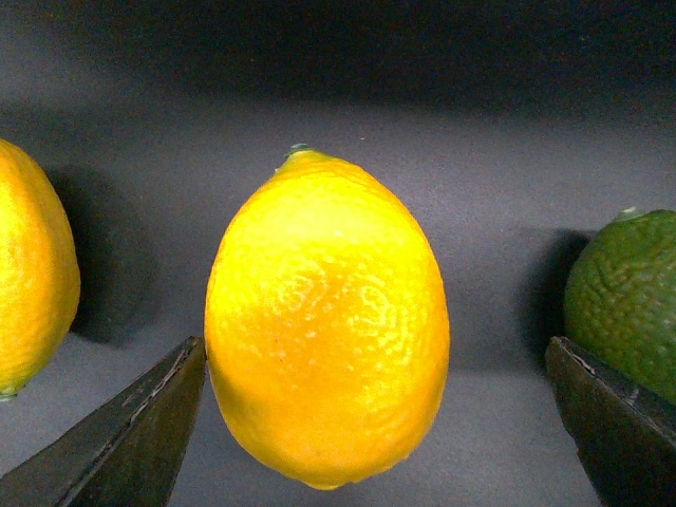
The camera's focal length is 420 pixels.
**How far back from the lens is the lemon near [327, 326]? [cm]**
8.5 cm

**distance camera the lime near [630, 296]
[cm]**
10.9 cm

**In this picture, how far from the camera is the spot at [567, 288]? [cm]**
13.0 cm

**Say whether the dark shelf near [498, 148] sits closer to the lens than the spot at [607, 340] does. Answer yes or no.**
no

